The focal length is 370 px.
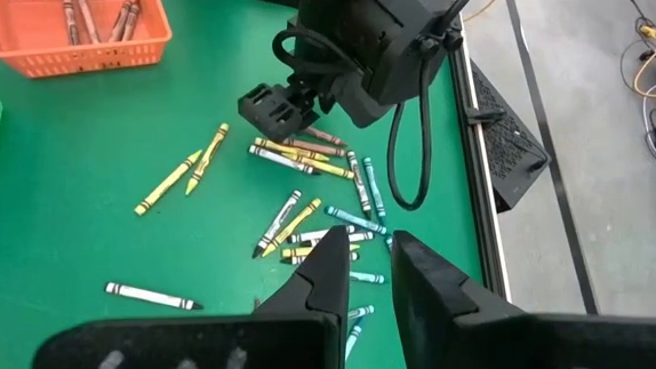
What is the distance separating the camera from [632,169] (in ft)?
5.86

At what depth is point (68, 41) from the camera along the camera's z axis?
0.40 meters

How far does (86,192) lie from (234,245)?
0.15 m

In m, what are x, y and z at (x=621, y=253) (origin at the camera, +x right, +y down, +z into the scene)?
(1.283, 0.300, 1.573)

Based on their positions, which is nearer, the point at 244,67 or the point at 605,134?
the point at 244,67

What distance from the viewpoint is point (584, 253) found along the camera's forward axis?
59.12 inches

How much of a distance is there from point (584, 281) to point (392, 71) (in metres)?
1.62

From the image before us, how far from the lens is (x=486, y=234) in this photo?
0.49m

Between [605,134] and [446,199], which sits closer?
[446,199]

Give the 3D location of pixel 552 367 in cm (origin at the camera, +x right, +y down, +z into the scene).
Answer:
(2.3, 1.9, 3.7)

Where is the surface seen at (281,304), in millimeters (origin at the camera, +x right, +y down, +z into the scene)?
(-8, 21, 64)

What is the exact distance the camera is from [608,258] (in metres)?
1.54

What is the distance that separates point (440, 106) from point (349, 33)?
0.32 metres

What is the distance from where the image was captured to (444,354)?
0.207 feet

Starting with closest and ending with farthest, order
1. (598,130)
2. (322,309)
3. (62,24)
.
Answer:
(322,309)
(62,24)
(598,130)

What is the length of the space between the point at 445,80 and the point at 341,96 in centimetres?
27.7

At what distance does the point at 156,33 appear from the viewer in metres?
0.41

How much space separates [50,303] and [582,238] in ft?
5.86

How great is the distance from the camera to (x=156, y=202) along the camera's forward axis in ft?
1.26

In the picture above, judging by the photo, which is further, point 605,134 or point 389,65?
point 605,134

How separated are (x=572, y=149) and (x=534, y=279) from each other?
710mm

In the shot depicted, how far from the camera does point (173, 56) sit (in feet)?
1.42

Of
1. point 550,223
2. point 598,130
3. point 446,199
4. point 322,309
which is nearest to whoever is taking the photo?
point 322,309
